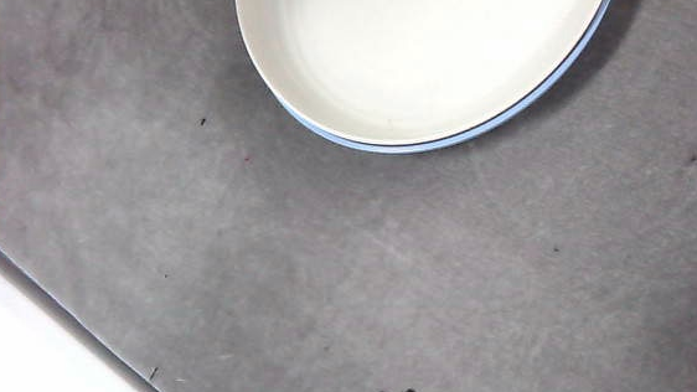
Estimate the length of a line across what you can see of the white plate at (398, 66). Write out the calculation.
Physical span ≈ 16.7 cm
Opposite edges: (256, 65), (566, 65)
Apparent span = 566 - 256 = 310 px
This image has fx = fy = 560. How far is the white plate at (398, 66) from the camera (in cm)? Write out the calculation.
Distance = focal length * physical span / apparent span = 560 * 16.7 / 310 = 30.2 cm
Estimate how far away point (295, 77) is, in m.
0.321
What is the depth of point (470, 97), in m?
0.292
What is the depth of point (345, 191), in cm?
31.6
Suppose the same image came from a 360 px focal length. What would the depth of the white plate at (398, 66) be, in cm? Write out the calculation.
Distance = focal length * physical span / apparent span = 360 * 16.7 / 310 = 19.4 cm
